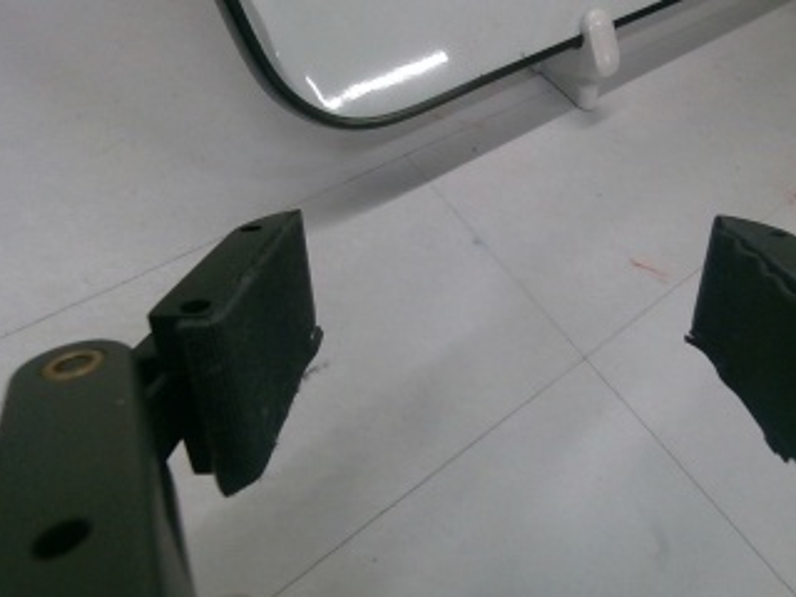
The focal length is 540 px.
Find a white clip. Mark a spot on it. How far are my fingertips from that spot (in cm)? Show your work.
Where the fingertips would meet: pixel (496, 275), depth ≈ 10.8 cm
White clip: pixel (575, 68), depth ≈ 20.0 cm
Ahead = object depth - fingertip depth = 20.0 - 10.8 = 9.2 cm
Right of the fingertips ≈ 3.3 cm
Down from the fingertips ≈ -8.1 cm
Straight-line distance = √(ahead² + right² + down²) = √(9.2² + 3.3² + (-8.1)²) = 12.7 cm
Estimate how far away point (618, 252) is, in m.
0.181
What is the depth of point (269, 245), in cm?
9.0
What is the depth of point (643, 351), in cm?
16.4
